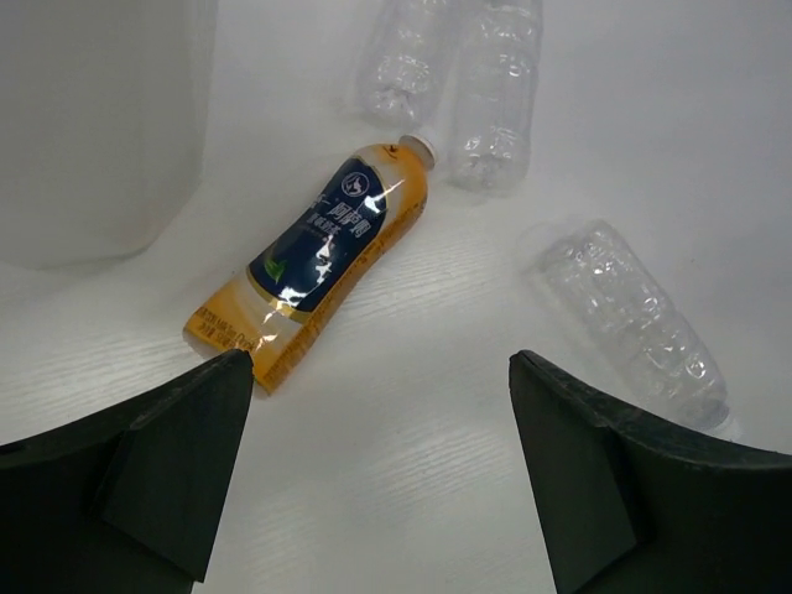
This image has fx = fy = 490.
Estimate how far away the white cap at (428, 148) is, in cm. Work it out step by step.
True size ≈ 2.4 cm
Edges: (413, 133), (437, 157)
Apparent size = √((437 − 413)² + (157 − 133)²) = 34 px
Distance = focal length × true size / apparent size = 490 × 2.4 / 34 = 34.6 cm
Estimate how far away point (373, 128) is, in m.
0.375
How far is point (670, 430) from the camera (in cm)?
8.4
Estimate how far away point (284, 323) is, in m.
0.270
